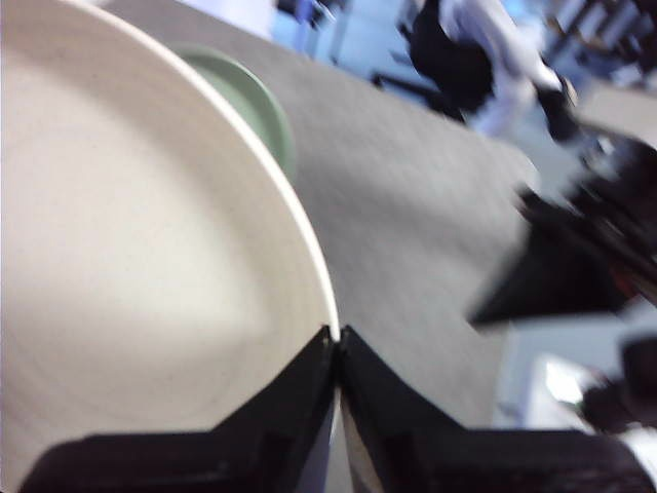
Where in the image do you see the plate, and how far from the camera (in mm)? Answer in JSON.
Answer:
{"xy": [133, 257], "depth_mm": 148}

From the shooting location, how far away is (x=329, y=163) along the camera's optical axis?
2.218 ft

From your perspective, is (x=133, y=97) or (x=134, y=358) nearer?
(x=133, y=97)

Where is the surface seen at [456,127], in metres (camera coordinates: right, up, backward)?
(0.205, 0.204, -0.800)

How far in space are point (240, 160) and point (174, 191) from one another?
0.101 feet

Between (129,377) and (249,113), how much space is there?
381mm

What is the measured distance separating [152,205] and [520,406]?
0.507 m

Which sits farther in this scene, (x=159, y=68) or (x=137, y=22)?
(x=137, y=22)

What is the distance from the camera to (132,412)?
15.8 centimetres

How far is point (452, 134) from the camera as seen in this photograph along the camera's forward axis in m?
0.787

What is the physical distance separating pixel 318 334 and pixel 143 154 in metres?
0.076

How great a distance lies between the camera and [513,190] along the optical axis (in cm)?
73.8

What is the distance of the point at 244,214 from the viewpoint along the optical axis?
13.6 centimetres

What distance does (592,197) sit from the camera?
265 mm

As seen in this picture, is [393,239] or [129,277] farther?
[393,239]

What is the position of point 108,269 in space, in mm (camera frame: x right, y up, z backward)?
(-73, -7, -150)

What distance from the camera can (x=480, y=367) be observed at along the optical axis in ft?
1.778

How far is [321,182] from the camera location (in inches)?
25.67
